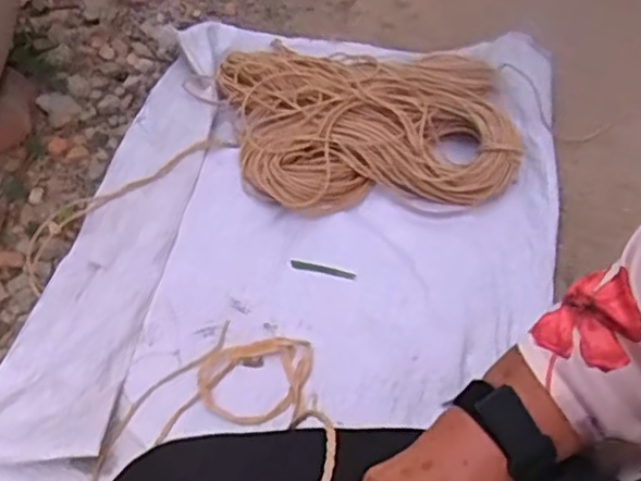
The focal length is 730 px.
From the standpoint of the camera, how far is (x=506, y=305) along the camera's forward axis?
3.431ft

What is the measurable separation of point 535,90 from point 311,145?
418 mm

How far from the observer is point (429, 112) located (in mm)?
1232

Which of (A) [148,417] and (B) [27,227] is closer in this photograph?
(A) [148,417]

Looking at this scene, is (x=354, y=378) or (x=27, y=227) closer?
(x=354, y=378)

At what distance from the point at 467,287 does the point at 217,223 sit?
0.404m

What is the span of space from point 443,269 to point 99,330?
1.641 ft

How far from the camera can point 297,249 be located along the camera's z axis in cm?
112.3

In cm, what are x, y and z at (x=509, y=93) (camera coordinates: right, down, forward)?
(34.0, -26.5, 129.0)

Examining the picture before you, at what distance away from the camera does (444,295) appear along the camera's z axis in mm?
1056

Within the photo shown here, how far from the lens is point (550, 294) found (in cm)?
105.1

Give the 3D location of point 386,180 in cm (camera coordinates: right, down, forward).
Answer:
(10.9, -9.9, 119.1)

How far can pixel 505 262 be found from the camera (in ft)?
3.570

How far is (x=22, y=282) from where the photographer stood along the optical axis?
1090 mm

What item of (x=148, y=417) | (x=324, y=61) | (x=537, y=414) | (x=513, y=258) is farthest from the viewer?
(x=324, y=61)

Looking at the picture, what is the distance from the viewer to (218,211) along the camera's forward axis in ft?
3.856

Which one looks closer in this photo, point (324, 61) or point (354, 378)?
point (354, 378)

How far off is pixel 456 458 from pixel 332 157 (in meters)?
0.855

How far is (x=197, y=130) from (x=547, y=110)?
61.2cm

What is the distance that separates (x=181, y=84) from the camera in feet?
4.192

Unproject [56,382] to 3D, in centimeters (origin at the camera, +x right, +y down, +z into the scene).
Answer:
(-34.0, 18.2, 95.4)

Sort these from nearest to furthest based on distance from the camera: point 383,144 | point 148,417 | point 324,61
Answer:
point 148,417
point 383,144
point 324,61

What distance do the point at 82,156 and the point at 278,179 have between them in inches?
14.43
